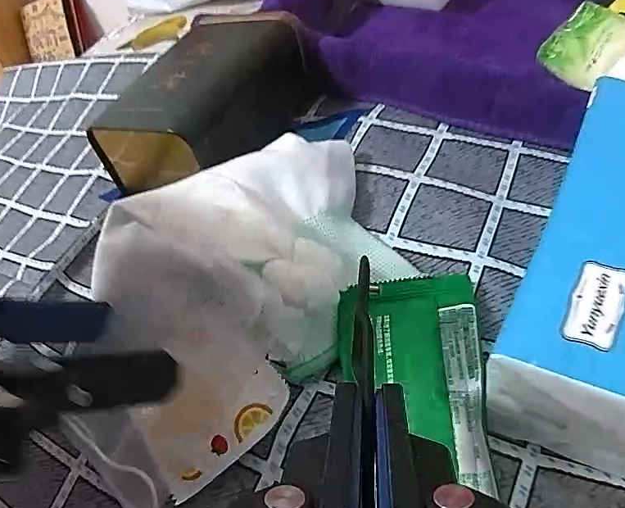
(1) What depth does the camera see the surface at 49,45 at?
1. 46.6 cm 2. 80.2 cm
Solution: 2
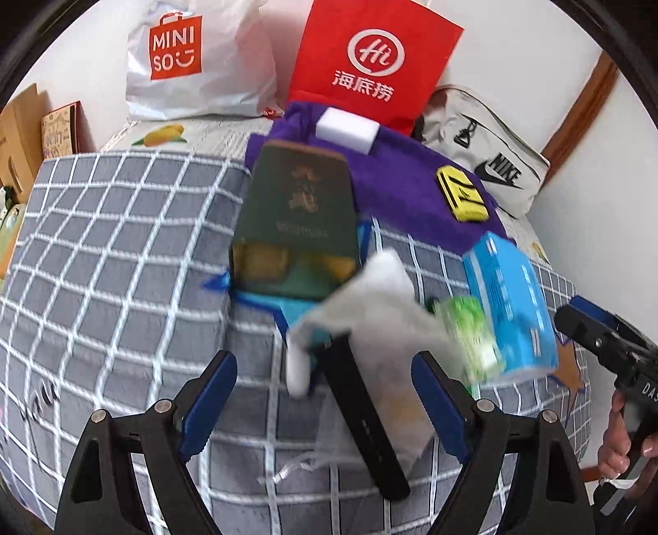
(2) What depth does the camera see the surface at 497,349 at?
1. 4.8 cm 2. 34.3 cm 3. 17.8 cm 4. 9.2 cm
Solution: 3
